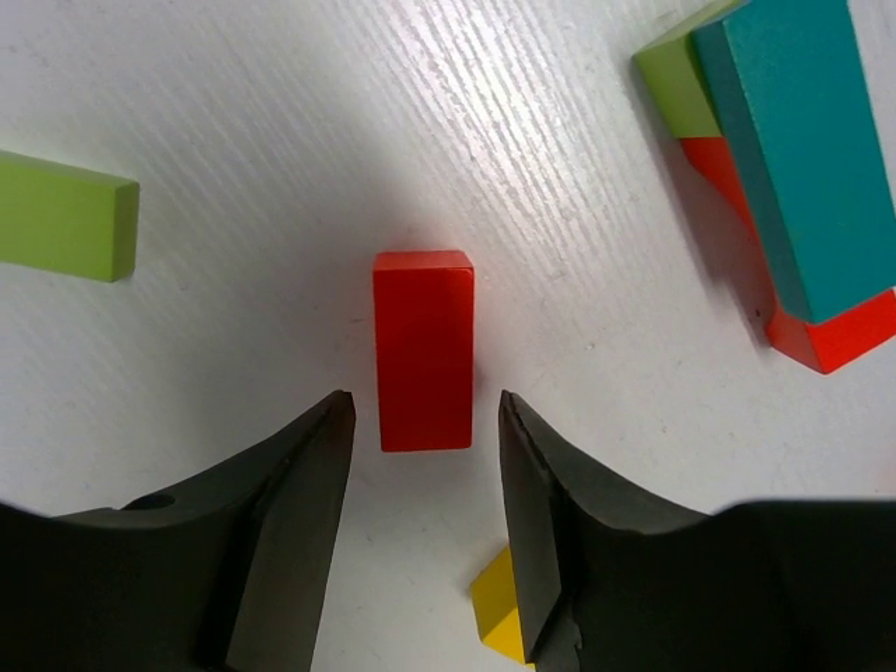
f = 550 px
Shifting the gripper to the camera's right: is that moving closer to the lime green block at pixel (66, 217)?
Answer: No
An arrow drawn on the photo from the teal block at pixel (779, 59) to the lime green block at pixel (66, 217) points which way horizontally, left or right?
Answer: Left
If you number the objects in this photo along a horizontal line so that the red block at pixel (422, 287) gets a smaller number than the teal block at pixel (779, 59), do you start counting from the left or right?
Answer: Left
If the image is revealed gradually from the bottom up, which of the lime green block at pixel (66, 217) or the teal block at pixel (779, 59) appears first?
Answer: The lime green block
